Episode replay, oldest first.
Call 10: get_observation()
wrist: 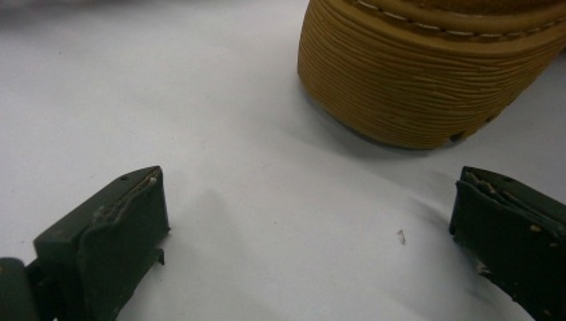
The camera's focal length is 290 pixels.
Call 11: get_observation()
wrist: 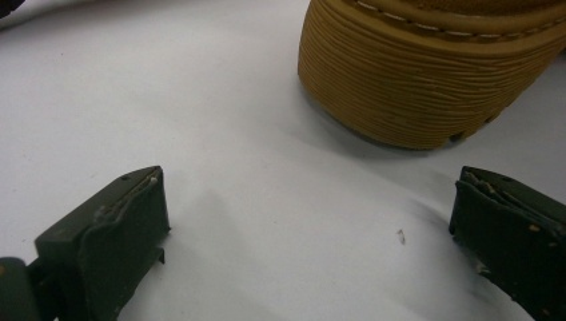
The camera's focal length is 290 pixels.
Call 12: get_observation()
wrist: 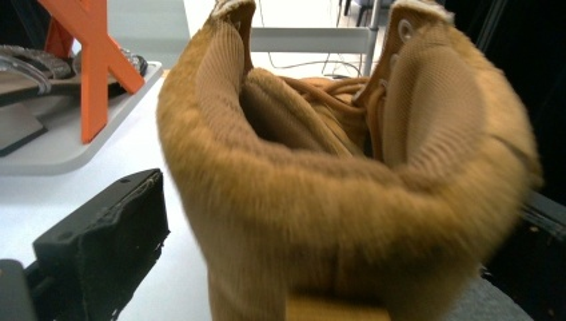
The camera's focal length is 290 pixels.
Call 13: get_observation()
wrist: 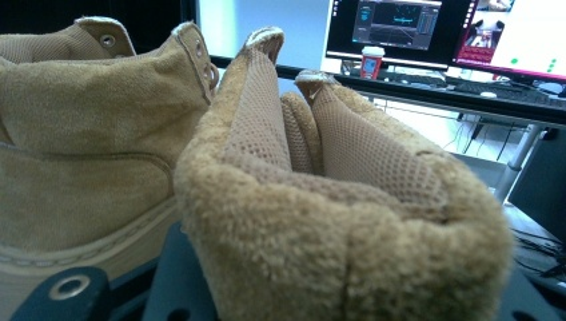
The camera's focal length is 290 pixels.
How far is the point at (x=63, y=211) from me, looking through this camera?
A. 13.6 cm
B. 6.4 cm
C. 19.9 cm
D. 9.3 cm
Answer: A.
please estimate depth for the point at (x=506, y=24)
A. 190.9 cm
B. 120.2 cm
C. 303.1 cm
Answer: B.
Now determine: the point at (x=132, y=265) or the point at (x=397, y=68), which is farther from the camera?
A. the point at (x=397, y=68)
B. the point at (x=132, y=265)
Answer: A.
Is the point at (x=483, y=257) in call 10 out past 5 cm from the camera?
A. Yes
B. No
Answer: A.
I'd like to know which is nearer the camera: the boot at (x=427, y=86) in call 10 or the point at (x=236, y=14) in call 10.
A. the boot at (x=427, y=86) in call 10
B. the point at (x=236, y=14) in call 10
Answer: A.
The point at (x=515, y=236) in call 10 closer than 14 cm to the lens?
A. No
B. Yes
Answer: B.
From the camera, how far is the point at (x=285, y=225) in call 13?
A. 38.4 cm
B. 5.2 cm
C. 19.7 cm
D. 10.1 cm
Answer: B.
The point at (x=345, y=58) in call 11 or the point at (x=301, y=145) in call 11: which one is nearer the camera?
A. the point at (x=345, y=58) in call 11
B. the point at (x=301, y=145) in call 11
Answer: A.
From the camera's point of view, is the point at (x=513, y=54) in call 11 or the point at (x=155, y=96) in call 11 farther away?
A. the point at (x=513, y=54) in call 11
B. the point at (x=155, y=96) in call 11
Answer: B.
